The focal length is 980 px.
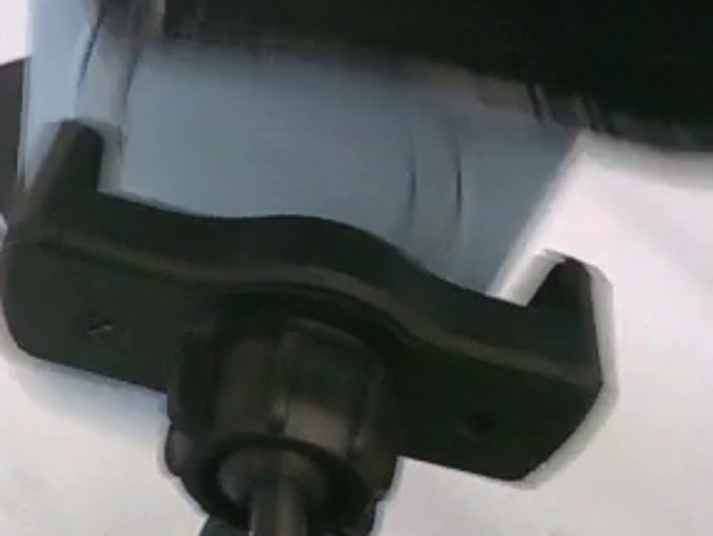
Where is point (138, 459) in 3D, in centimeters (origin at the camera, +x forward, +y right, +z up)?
(34.7, -8.0, -7.0)

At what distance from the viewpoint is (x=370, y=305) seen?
116mm

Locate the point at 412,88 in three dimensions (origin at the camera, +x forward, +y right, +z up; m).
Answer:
(0.116, 0.006, 0.020)

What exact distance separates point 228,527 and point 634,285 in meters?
0.339

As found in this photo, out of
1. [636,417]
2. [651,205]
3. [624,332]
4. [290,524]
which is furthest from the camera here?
[651,205]

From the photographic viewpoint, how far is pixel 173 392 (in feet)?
0.392

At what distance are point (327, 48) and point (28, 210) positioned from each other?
1.62 inches

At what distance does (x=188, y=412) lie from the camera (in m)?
0.115

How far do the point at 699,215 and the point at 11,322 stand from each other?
1.301 feet

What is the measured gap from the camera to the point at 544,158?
4.70 inches

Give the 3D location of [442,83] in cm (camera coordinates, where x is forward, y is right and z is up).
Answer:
(11.0, 0.9, 2.0)

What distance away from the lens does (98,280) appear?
11.9 cm

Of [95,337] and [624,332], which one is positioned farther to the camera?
[624,332]

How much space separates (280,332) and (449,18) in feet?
0.131

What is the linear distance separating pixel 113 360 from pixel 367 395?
0.036 meters

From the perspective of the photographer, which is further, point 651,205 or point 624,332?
point 651,205

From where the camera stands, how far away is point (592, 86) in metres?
0.101

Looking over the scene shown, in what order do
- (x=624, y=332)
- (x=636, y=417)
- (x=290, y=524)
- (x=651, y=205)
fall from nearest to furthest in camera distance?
(x=290, y=524)
(x=636, y=417)
(x=624, y=332)
(x=651, y=205)

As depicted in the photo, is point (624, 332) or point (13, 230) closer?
point (13, 230)

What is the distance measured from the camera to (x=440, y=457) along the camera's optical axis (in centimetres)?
13.0

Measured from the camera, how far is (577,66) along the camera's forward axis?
10.1 cm

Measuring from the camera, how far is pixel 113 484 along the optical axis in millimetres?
339
